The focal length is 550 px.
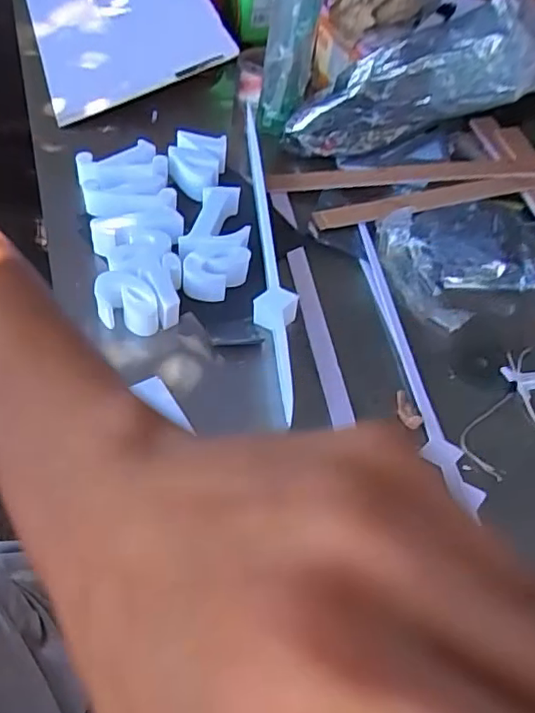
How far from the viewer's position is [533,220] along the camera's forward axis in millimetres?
963

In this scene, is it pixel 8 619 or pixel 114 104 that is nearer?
pixel 8 619

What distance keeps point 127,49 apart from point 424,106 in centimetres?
67.4

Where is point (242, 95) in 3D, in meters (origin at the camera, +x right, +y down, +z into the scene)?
(-0.066, -0.446, 1.153)

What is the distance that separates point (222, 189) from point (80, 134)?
35.0cm

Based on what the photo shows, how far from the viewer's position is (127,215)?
858 mm

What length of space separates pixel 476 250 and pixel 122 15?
34.21 inches

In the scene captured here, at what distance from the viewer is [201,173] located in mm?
948

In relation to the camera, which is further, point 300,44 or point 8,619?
point 300,44

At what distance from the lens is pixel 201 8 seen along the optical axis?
132.6cm

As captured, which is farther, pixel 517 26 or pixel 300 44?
pixel 300 44

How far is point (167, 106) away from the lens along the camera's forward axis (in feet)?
3.604

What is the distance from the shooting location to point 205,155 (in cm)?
96.2

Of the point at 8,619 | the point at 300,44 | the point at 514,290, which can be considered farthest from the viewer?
the point at 300,44

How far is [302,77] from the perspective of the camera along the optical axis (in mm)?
1032

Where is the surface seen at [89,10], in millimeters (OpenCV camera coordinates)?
(-384, -667, 1273)

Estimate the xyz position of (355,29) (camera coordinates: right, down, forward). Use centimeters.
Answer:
(12.1, -49.2, 107.2)

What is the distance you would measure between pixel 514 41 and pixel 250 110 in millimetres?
412

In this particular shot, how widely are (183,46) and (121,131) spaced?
0.380 metres

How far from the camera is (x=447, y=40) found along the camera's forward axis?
927mm

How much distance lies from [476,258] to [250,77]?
21.03 inches

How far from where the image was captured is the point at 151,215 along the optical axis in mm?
860

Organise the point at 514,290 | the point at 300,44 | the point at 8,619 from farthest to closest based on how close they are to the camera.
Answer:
the point at 300,44, the point at 514,290, the point at 8,619
